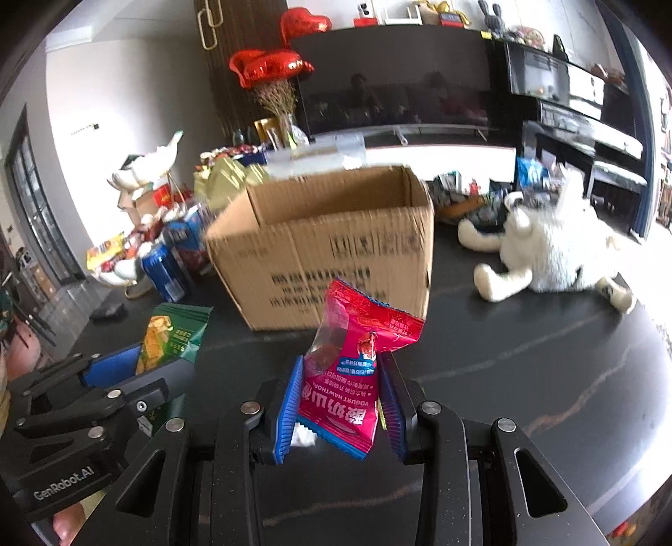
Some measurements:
(1) Would you say the white plush toy at [558, 239] or the pink hawthorn snack packet at [357, 369] is farther from the camera?
a: the pink hawthorn snack packet
b: the white plush toy
Solution: b
(2) Would you say the spot at pixel [396, 82] or the green packet at [172, 336] is farther from the camera?
a: the spot at pixel [396, 82]
b: the green packet at [172, 336]
Solution: a
(3) Would you say the spot at pixel [285, 421] or the spot at pixel [185, 220] is farther from the camera?
a: the spot at pixel [285, 421]
b: the spot at pixel [185, 220]
Solution: b
(4) Would you say the spot at pixel [198, 343] or the spot at pixel [444, 100] is farther from the camera?
a: the spot at pixel [444, 100]
b: the spot at pixel [198, 343]
Solution: a
